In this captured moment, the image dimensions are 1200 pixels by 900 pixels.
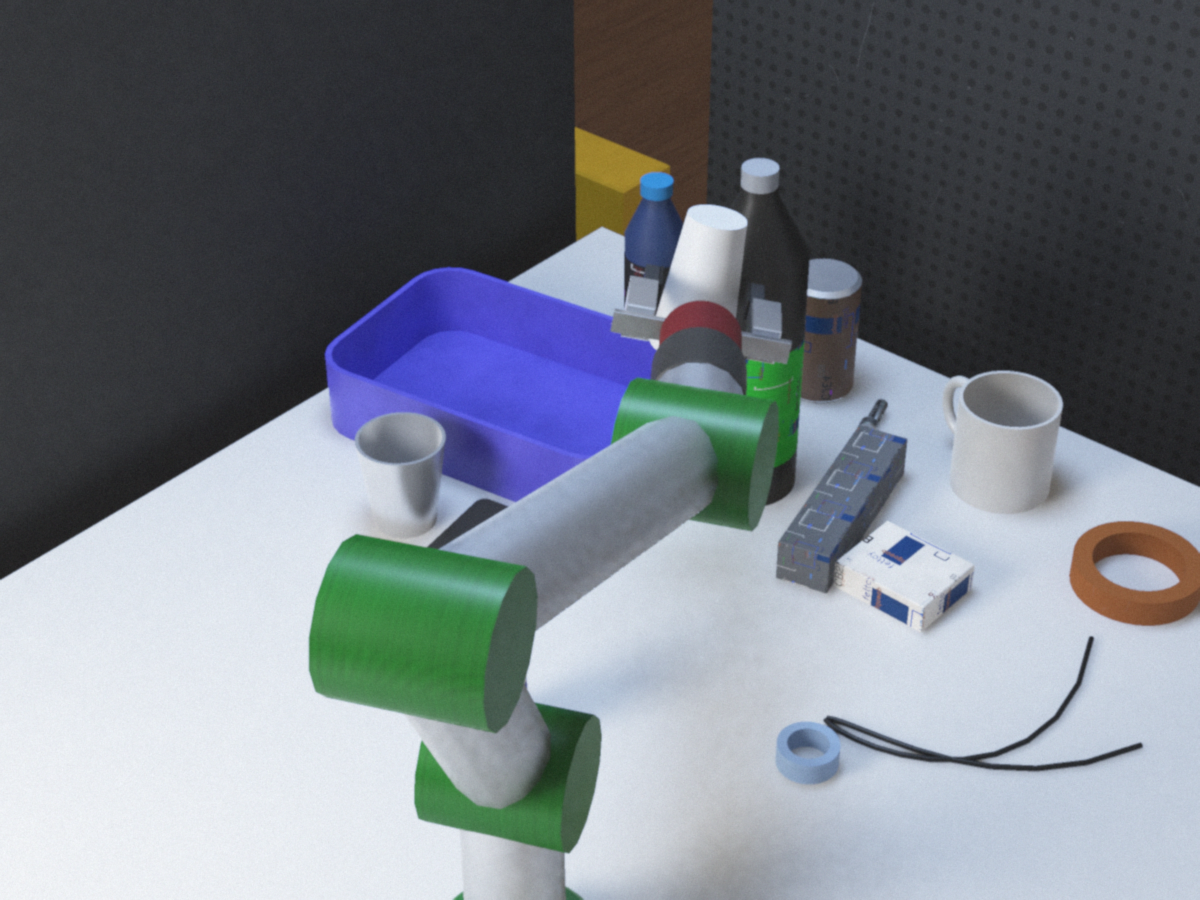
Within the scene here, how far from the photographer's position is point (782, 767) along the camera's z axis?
155.6 cm

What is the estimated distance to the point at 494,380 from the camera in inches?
77.77

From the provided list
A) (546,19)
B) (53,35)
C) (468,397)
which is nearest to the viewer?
(53,35)

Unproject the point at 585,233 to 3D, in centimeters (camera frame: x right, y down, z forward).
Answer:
(-2.2, -32.6, 314.6)

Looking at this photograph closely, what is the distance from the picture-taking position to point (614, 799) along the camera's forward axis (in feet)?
5.053

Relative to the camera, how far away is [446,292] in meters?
2.018

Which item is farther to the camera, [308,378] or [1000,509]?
[308,378]

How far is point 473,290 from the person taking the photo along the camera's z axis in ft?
6.594

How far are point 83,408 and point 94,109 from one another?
0.270m

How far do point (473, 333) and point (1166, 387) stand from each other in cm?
68.4

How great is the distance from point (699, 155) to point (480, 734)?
327.1cm

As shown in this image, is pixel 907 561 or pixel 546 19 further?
pixel 546 19

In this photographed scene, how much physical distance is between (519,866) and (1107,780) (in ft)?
1.626

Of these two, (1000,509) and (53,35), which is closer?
(53,35)

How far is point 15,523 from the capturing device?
1797 mm

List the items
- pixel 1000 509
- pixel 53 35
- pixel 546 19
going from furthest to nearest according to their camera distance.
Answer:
pixel 546 19 → pixel 1000 509 → pixel 53 35

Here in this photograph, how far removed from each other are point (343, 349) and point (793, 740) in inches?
23.55

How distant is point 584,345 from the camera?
1.969m

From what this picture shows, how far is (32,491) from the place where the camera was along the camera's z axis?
179.8 cm

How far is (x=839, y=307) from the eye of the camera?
1883 mm

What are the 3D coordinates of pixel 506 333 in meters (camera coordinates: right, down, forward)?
(-0.090, -0.112, 2.016)

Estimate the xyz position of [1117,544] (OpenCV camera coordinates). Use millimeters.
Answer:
(436, 80, 1760)

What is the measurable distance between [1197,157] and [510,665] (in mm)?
1099
